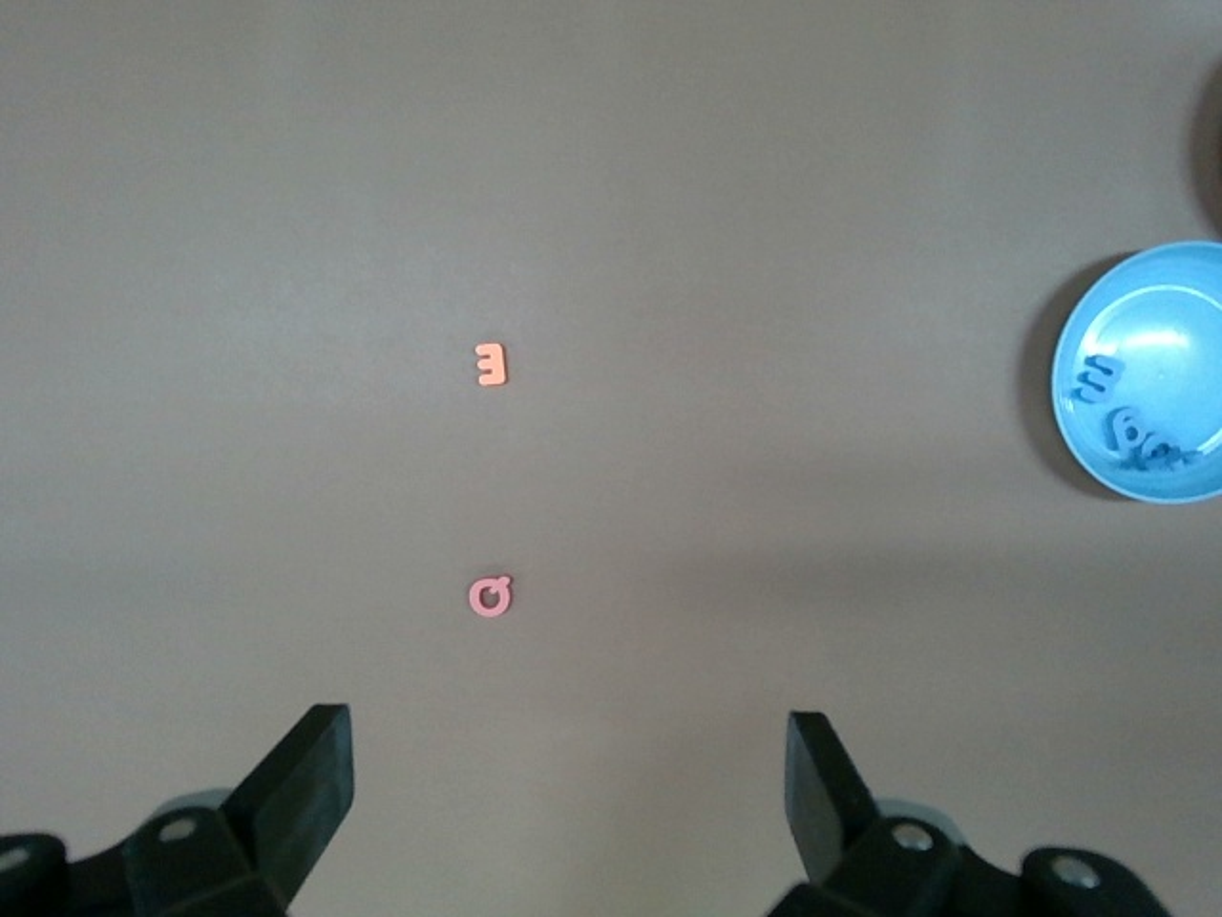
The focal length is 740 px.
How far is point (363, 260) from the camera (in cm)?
58.0
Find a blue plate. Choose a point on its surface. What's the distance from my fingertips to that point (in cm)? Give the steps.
Where the fingertips would meet: pixel (570, 746), depth: about 16.4 cm
Blue plate: pixel (1138, 352), depth: about 58.2 cm
Forward = object depth - fingertip depth = 58.2 - 16.4 = 41.8 cm
Right of the fingertips: about 42.5 cm
Down from the fingertips: about -15.3 cm
Straight-line distance = sqrt(forward^2 + right^2 + down^2) = sqrt(41.8^2 + 42.5^2 + (-15.3)^2) = 61.5 cm
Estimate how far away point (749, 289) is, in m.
0.58
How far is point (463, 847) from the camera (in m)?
0.64
